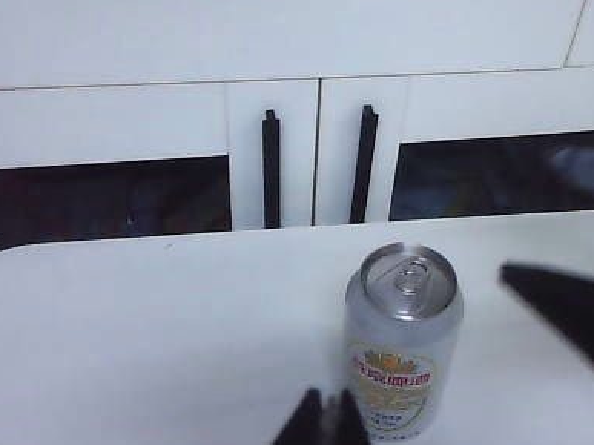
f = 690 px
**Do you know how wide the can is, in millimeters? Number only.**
61

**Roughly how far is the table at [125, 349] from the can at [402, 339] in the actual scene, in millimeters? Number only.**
207

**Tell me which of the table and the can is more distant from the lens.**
table

